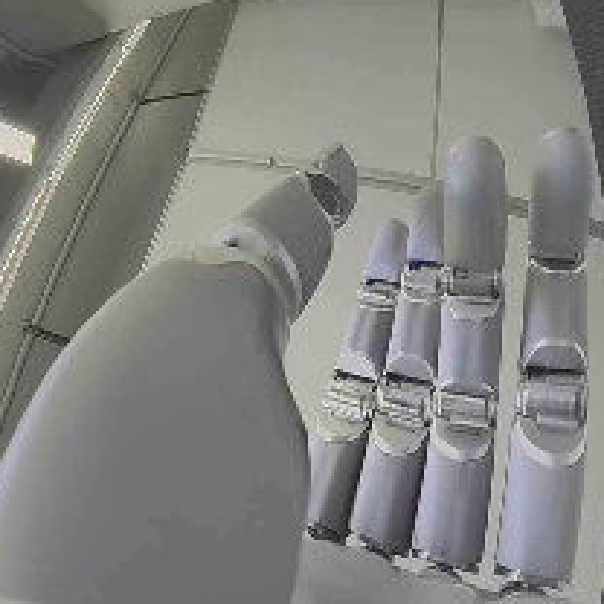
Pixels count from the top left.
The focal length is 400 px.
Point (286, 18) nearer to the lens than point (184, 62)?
yes
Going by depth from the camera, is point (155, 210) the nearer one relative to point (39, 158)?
no
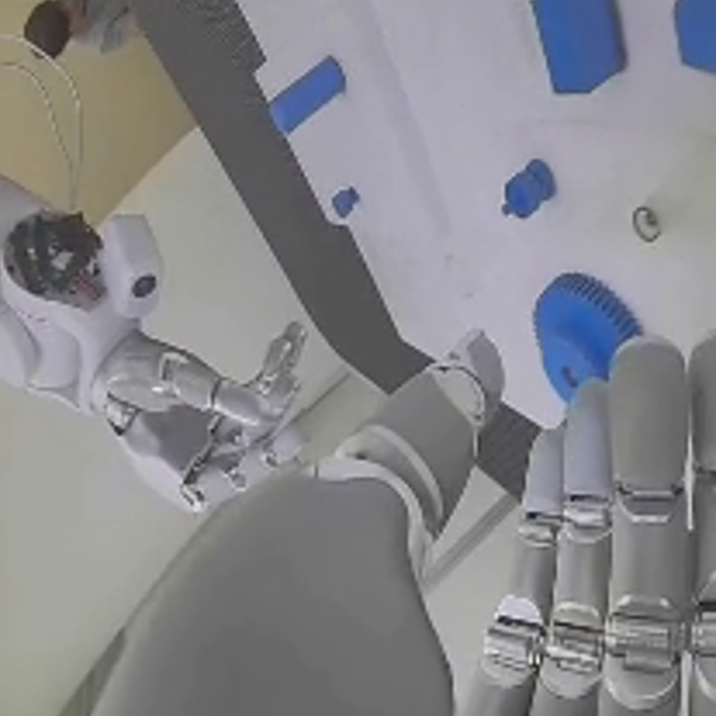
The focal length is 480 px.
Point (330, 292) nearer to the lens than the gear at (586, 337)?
no
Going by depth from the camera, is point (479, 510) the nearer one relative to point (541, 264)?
no
